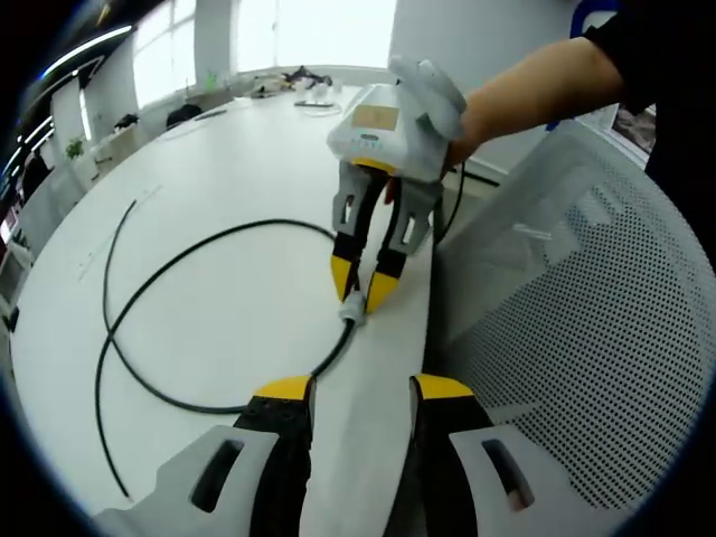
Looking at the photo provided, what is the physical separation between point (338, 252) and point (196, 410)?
0.197 meters

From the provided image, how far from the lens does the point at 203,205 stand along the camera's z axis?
320 millimetres

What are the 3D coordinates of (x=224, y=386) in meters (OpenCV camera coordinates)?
(-0.122, 0.102, 0.165)

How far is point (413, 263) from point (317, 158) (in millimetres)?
314

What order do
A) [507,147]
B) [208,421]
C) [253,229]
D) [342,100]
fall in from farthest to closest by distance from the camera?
[507,147]
[342,100]
[253,229]
[208,421]

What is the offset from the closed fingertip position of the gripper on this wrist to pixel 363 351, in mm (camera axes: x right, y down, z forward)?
(-3, 14, 88)

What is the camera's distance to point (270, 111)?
74.9cm

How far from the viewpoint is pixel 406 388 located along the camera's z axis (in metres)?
0.184

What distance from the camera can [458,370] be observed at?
194mm

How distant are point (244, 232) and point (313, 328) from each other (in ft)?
0.560

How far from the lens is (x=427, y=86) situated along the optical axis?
0.090 meters

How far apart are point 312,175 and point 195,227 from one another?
8.69 inches

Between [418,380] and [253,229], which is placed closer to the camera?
[418,380]

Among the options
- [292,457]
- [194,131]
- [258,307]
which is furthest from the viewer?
[194,131]

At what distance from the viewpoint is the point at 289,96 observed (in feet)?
3.286

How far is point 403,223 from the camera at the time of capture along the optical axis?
179mm

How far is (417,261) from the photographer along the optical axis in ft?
0.921

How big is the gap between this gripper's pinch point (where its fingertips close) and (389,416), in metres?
0.083

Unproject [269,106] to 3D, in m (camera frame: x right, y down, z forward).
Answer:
(-0.415, -0.730, 0.810)

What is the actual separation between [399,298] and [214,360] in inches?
7.77

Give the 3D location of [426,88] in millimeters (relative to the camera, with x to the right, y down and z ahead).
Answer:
(33, -93, 91)

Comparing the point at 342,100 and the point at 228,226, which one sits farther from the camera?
the point at 342,100

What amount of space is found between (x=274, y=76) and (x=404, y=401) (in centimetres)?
164.7

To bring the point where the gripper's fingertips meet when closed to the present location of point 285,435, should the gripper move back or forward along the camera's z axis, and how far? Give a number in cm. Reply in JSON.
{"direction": "back", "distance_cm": 5.4}

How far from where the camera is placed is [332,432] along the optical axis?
6.11 inches

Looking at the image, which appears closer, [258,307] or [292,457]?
[292,457]

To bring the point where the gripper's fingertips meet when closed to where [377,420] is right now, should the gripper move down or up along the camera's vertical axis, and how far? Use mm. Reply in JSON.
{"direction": "down", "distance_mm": 63}
